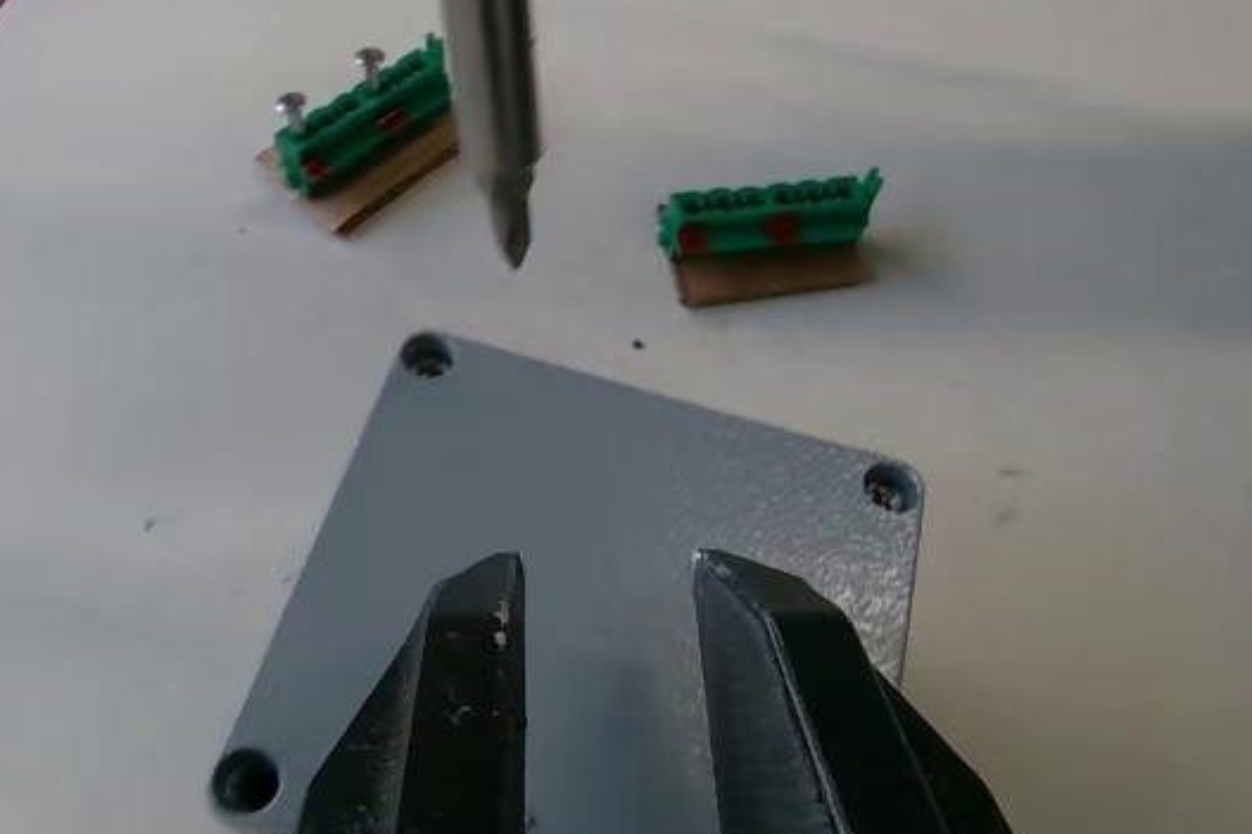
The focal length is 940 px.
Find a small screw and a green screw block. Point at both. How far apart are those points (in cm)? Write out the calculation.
Small screw: pixel (367, 58), depth ≈ 20.4 cm
Green screw block: pixel (362, 122), depth ≈ 21.1 cm
Gap in the image plane ≈ 1.2 cm
Depth gap = 21.1 - 20.4 = 0.7 cm
Distance = √(gap in the image plane² + depth gap²) = √(1.2² + 0.7²) = 1.4 cm
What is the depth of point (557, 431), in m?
0.129
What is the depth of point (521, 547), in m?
0.120
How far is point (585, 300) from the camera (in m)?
0.210
